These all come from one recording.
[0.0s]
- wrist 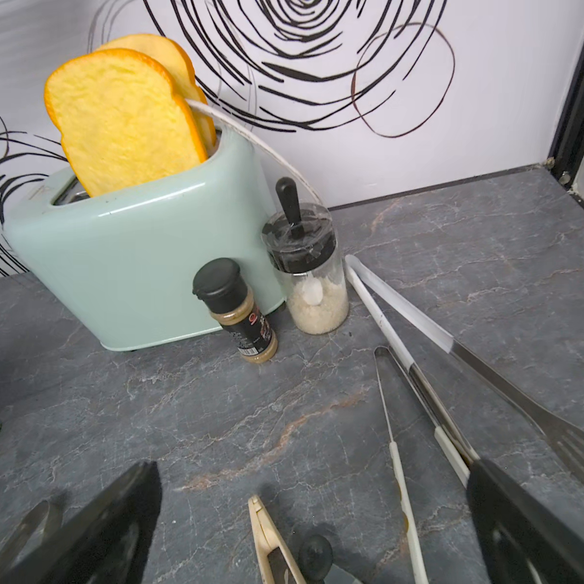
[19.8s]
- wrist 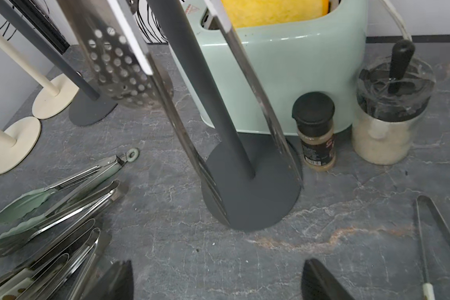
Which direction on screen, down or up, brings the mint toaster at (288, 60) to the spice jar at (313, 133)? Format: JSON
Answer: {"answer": "down"}
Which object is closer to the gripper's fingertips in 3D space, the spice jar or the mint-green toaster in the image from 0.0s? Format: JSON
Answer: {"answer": "spice jar"}
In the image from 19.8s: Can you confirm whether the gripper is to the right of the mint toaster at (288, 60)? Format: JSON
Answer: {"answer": false}
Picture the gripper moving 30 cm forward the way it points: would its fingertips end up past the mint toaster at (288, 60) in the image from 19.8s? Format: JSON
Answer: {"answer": true}
